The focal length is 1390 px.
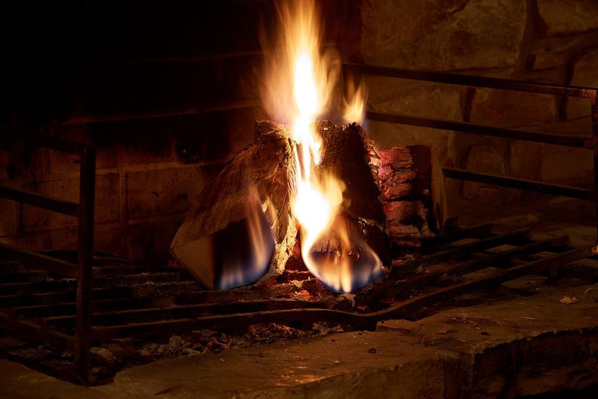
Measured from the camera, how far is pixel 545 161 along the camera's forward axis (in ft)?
29.9

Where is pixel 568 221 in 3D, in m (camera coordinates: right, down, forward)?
(1.61, 0.13, 8.26)

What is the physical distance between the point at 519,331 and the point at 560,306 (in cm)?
67

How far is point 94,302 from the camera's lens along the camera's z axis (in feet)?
16.3

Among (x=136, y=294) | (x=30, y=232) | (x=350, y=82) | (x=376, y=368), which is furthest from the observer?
(x=350, y=82)

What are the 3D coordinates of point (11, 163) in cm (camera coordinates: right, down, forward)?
(-129, -16, 622)

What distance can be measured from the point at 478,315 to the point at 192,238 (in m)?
1.17

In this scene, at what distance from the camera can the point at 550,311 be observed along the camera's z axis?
5329 millimetres

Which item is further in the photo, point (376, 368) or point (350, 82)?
point (350, 82)

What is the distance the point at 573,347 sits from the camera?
16.1 feet

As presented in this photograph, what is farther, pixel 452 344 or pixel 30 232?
pixel 30 232

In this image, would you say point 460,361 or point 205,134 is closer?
point 460,361

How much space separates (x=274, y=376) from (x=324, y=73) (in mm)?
3547

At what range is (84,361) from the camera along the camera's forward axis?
4.07m

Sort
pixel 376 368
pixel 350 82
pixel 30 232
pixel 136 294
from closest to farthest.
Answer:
1. pixel 376 368
2. pixel 136 294
3. pixel 30 232
4. pixel 350 82

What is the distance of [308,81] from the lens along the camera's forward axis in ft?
23.8

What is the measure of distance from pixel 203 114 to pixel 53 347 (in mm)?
2398

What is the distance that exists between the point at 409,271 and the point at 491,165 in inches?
108

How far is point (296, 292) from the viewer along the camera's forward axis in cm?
562

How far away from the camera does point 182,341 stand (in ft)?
16.0

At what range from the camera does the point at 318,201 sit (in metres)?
5.96

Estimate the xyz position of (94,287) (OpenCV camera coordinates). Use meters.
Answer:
(-0.80, 0.34, 5.42)

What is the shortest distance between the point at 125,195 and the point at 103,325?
76.7 inches
